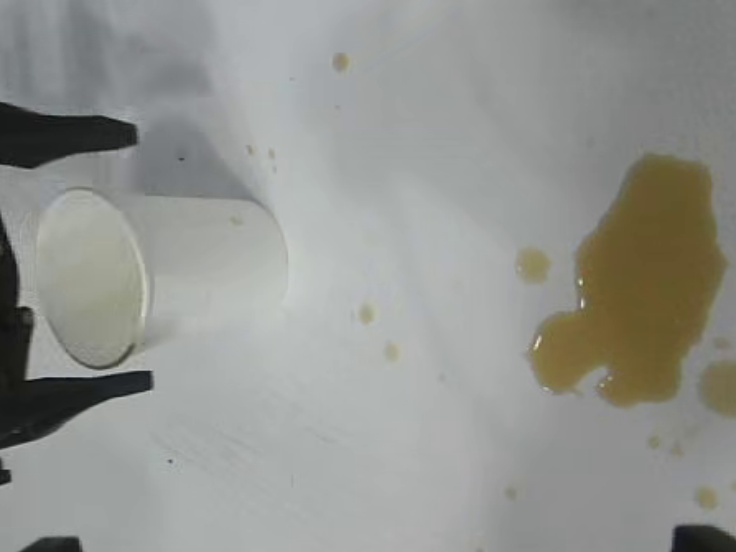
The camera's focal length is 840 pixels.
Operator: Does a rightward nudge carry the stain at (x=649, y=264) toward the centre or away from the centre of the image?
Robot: away from the centre
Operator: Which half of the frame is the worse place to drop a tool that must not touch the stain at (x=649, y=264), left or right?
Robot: right
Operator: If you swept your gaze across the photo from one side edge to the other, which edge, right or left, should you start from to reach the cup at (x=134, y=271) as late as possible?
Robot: right
